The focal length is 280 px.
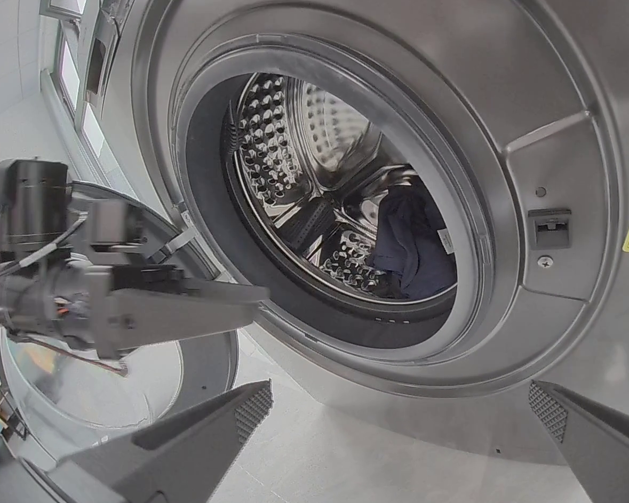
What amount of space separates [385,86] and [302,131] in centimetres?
47.2

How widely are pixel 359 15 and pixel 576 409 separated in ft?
0.57

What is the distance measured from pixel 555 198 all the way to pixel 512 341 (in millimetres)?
121

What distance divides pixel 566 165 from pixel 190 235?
1.285 ft

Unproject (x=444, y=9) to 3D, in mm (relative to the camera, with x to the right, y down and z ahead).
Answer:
(44, -97, 78)

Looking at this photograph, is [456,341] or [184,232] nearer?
[456,341]

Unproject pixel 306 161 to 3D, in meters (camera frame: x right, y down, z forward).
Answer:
(-0.022, -0.192, 0.593)

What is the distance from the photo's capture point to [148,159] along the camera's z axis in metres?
0.33

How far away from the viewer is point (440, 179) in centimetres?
12.6

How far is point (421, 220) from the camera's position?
14.52 inches

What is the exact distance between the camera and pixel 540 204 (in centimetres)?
10.1

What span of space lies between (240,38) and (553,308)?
256mm

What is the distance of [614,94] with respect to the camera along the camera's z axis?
52mm

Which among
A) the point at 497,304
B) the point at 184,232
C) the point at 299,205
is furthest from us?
the point at 299,205

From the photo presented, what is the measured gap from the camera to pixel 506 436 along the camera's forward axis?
0.26 meters

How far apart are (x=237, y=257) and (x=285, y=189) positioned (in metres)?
0.26

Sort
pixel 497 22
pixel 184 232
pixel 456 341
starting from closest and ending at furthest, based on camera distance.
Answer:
pixel 497 22
pixel 456 341
pixel 184 232

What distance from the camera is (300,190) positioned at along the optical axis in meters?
0.61

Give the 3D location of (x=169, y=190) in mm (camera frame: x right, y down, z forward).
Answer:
(-189, -76, 349)

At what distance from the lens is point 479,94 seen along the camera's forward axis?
0.09 m

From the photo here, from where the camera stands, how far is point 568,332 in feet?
0.41

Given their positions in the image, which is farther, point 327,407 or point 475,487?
point 327,407

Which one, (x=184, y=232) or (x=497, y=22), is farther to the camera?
(x=184, y=232)
